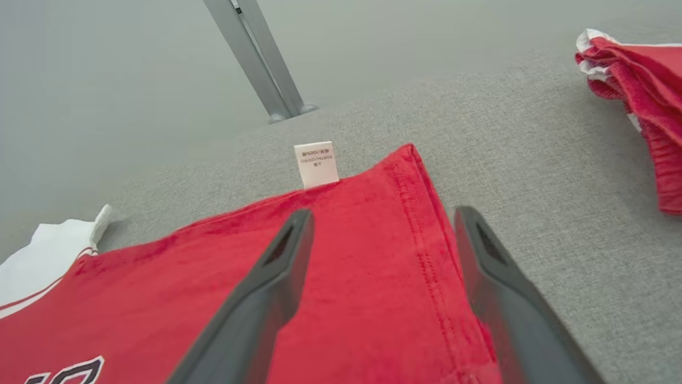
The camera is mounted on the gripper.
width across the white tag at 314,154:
27 mm
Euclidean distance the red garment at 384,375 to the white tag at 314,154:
149 mm
